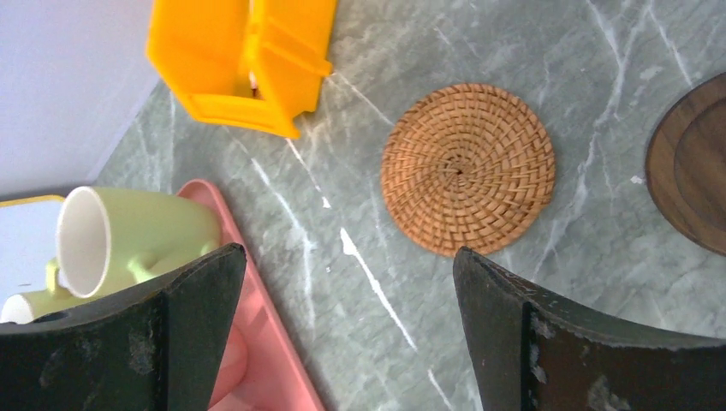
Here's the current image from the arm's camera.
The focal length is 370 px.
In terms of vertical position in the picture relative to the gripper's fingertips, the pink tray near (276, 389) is further down.
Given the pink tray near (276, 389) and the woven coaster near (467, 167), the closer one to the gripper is the woven coaster.
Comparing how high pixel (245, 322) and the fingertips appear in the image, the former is lower.
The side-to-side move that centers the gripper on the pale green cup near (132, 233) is 6.2 inches to the left.
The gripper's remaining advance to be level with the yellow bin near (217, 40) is 8.9 inches.
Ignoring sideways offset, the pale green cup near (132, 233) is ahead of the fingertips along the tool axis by 2.7 inches.
